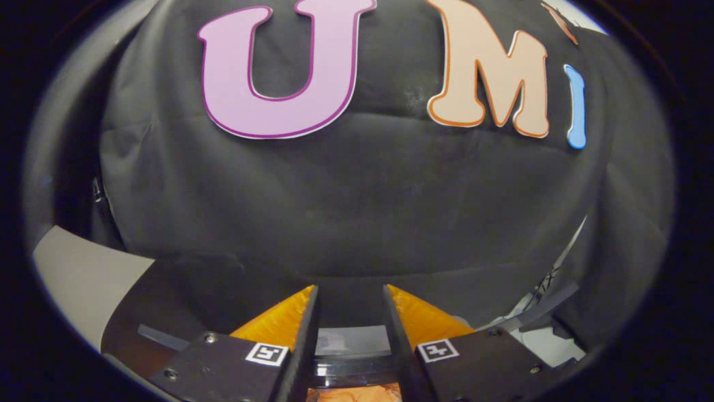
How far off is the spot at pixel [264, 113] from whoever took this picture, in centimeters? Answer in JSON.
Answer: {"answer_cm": 23.0}
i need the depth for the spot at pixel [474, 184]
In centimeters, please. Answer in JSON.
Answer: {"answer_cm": 29.6}
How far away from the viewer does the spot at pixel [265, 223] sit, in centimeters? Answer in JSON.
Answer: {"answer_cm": 30.8}
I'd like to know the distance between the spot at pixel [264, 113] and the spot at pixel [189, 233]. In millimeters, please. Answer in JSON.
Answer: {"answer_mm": 273}
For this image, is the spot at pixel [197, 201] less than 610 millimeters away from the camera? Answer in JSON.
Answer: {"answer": true}
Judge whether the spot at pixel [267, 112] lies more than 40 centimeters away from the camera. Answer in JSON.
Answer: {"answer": false}
